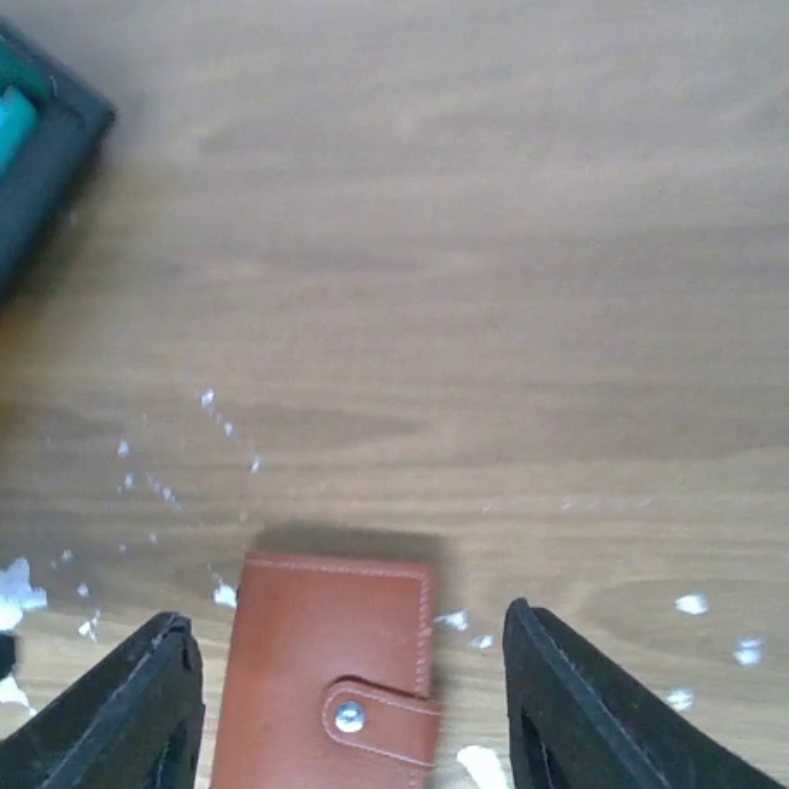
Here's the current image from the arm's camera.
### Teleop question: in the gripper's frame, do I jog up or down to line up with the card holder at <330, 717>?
down

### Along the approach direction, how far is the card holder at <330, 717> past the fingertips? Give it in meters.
0.088

